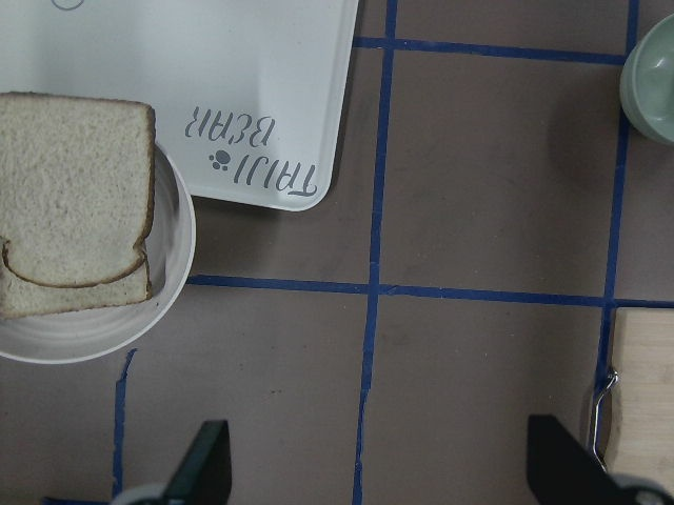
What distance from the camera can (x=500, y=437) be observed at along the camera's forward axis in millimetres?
499

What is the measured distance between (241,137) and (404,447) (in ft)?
1.148

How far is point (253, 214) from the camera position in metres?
0.479

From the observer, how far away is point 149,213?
1.049 feet

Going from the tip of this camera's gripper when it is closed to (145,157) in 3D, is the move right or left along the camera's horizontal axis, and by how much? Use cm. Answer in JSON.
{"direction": "left", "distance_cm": 13.6}

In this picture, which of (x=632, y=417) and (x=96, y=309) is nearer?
(x=96, y=309)

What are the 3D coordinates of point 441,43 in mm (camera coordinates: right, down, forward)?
(99, -201, 471)

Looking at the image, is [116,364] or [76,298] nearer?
[76,298]

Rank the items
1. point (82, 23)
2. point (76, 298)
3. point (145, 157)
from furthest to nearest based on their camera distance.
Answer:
point (82, 23) > point (76, 298) > point (145, 157)

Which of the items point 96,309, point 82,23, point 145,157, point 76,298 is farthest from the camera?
point 82,23

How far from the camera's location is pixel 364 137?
1.561ft

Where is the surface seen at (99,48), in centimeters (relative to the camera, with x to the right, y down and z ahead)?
(-22.8, -19.4, 46.4)

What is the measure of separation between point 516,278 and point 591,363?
0.117 m

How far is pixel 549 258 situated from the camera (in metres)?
0.487

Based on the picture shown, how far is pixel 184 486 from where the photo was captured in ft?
0.363

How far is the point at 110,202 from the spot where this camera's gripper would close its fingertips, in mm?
240

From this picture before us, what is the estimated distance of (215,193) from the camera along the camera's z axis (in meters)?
0.474

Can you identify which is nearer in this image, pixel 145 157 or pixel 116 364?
pixel 145 157

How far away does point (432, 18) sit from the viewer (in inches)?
18.46

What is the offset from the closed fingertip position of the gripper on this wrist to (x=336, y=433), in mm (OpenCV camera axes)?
(-15, 126, 336)

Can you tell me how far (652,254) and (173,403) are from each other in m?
0.501

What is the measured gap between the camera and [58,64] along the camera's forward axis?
18.26 inches

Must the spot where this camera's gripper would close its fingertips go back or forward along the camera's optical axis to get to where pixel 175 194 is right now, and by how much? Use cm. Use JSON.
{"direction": "forward", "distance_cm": 19.2}

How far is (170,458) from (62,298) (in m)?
0.237

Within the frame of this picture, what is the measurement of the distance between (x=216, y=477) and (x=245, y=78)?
41.1 centimetres

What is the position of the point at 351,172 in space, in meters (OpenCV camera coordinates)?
(0.012, -0.079, 0.478)

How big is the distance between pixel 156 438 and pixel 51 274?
0.798 ft
